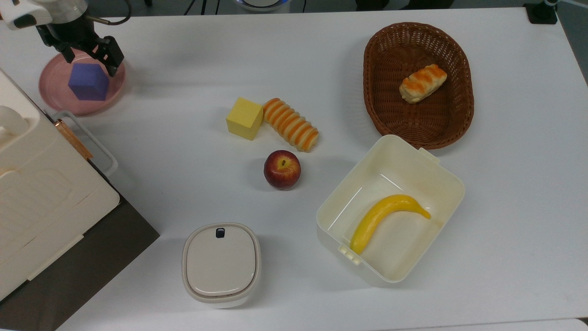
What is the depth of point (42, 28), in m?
0.741
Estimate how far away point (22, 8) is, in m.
0.627
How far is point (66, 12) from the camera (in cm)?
65.0
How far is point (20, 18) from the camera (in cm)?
63.1
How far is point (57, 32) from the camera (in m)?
0.692
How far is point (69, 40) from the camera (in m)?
0.711
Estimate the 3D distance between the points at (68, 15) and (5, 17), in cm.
8.6
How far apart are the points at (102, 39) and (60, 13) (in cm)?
10.2
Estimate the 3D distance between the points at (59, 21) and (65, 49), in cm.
16.1
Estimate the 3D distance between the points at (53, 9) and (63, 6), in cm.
1.4
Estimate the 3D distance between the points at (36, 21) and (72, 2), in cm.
6.5
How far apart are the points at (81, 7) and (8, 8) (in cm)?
10.1
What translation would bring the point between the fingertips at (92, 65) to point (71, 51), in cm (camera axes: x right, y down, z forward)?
-3.7, -2.5, -1.1
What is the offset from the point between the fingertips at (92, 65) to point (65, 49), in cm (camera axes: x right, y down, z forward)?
-3.7, -2.3, -3.1
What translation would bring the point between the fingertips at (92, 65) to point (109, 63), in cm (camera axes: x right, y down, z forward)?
5.5, 0.8, -4.6
